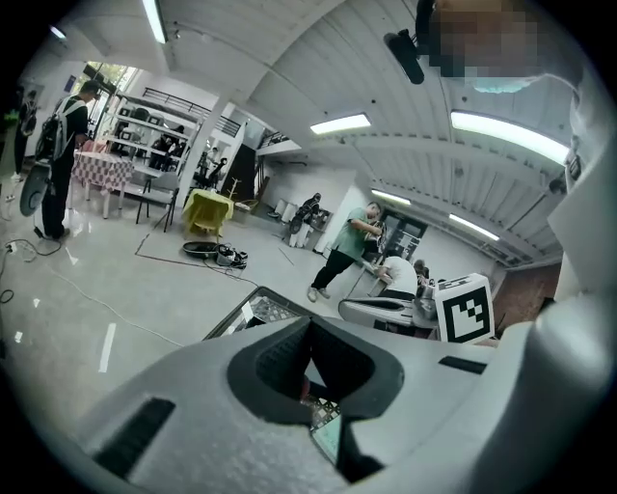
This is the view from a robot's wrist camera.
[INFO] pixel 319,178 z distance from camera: 182.9 inches
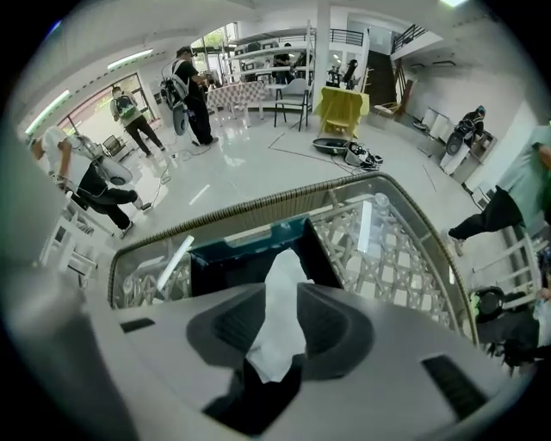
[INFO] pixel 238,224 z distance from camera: 7.8 inches
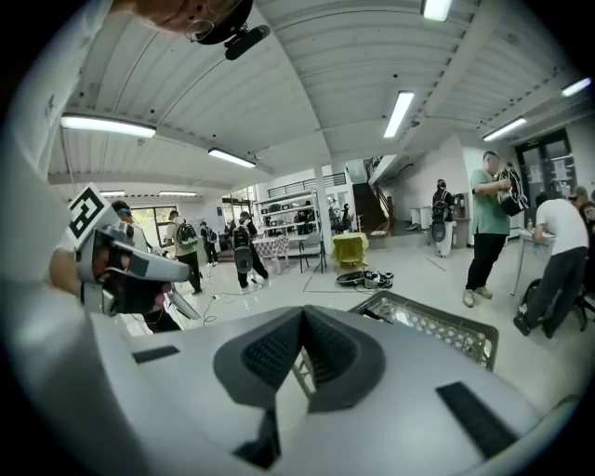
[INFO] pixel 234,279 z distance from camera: 115.4 inches
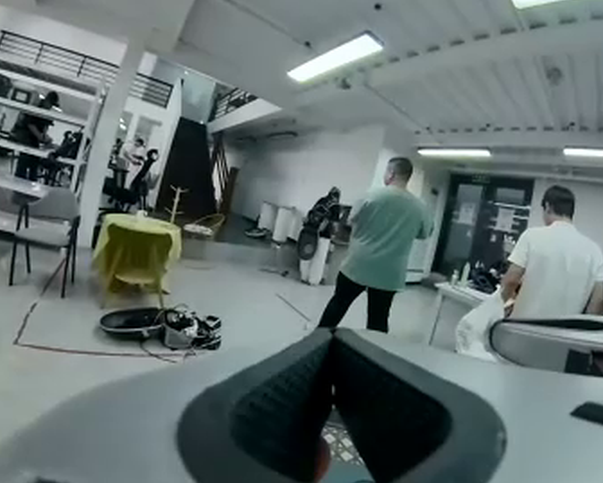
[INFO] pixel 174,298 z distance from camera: 97.8 inches
